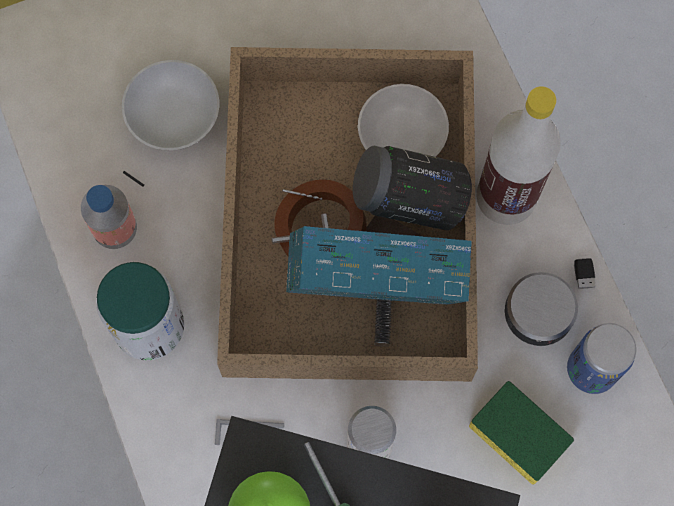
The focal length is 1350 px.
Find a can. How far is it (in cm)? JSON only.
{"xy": [540, 308], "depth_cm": 161.0}
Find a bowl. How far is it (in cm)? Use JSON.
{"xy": [170, 105], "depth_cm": 172.0}
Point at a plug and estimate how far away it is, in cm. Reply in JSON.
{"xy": [585, 273], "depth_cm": 164.7}
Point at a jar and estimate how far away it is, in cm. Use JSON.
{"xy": [602, 358], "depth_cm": 151.0}
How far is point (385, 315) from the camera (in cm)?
161.4
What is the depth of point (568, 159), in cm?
239.0
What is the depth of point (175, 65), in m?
1.710
